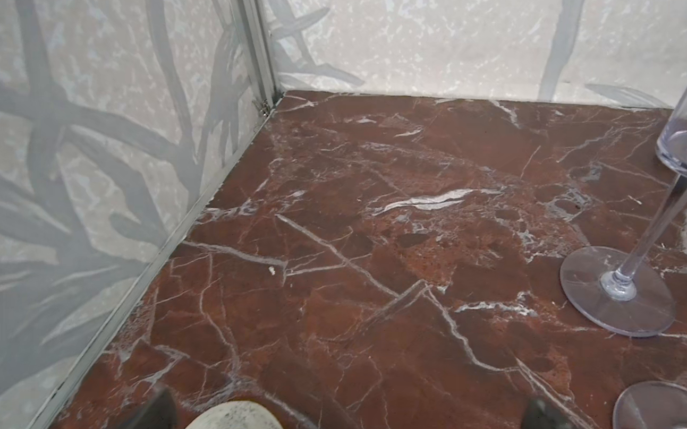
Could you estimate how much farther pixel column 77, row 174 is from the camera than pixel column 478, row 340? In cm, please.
6 cm
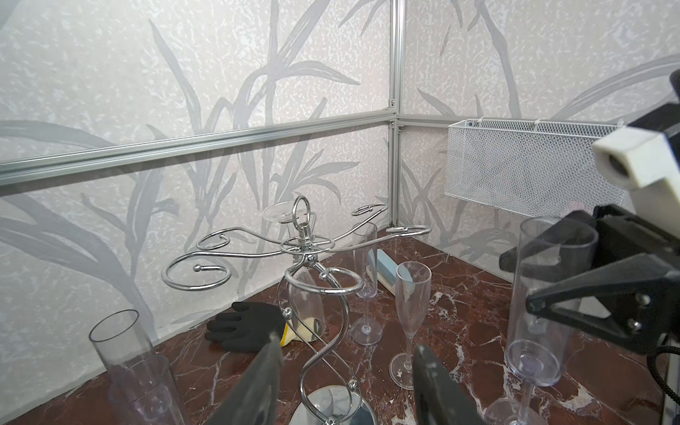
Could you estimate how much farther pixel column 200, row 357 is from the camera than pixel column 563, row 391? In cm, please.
11 cm
